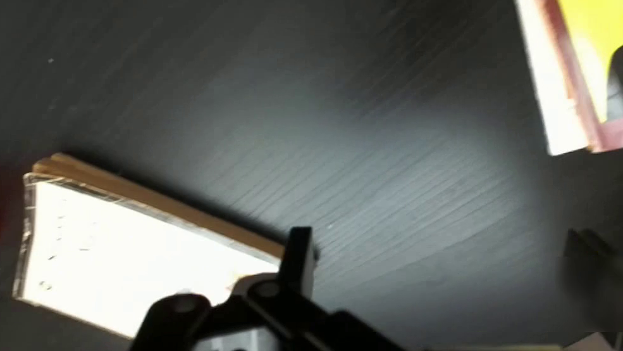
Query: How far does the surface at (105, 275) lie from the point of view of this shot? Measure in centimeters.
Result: 30.9
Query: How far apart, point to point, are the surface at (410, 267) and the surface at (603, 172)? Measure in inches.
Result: 5.1
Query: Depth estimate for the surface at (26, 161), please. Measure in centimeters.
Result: 31.0
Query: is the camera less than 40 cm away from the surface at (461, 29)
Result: yes
